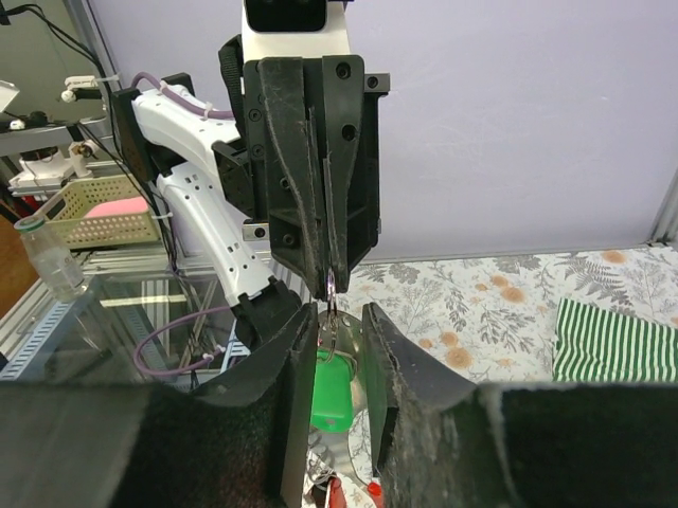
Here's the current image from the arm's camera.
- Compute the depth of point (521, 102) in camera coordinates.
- Around 70.7 cm
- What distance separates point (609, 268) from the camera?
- Around 76.5 cm
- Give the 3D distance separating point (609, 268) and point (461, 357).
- Around 37.0 cm
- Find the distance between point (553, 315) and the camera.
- Around 68.0 cm
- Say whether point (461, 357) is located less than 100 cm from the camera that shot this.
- Yep
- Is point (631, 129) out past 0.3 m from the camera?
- Yep
